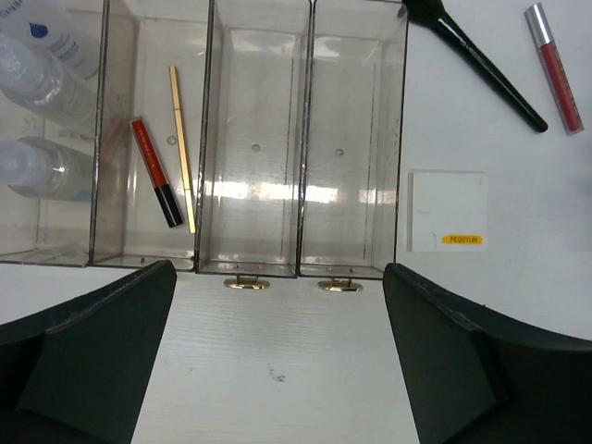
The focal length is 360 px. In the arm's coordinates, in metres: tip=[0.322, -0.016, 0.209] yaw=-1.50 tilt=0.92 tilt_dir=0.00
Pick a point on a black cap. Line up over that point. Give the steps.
Black cap: at (163, 191)
Going straight down, the gripper lands at: (266, 251)
Offset right in the picture ≈ -0.092 m
Offset up in the picture ≈ 0.054 m
Picture right, in the arm's axes = (cos(yaw), sin(yaw)) = (cos(-1.50), sin(-1.50)) = (0.071, -0.997)
Picture up, in the arm's axes = (-sin(yaw), cos(yaw)) = (0.997, 0.071)
Move = offset right * picture right + offset up * picture up = -0.092 * (0.071, -0.997) + 0.054 * (0.997, 0.071) = (0.047, 0.096) m
Target = tip + move = (0.322, -0.016) + (0.047, 0.096) = (0.369, 0.080) m
Distance to move = sqrt(0.047^2 + 0.096^2) = 0.107 m
Lined up before the move (within 0.02 m)? 0.107 >= 0.02, so no
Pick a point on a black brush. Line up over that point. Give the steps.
Black brush: at (432, 18)
Going straight down, the gripper lands at: (266, 251)
Offset right in the picture ≈ 0.153 m
Offset up in the picture ≈ 0.223 m
Picture right, in the arm's axes = (cos(yaw), sin(yaw)) = (cos(-1.50), sin(-1.50)) = (0.071, -0.997)
Picture up, in the arm's axes = (-sin(yaw), cos(yaw)) = (0.997, 0.071)
Move = offset right * picture right + offset up * picture up = 0.153 * (0.071, -0.997) + 0.223 * (0.997, 0.071) = (0.233, -0.137) m
Target = tip + move = (0.322, -0.016) + (0.233, -0.137) = (0.555, -0.153) m
Distance to move = sqrt(0.233^2 + (-0.137)^2) = 0.270 m
Lined up before the move (within 0.02 m)? 0.270 >= 0.02, so no
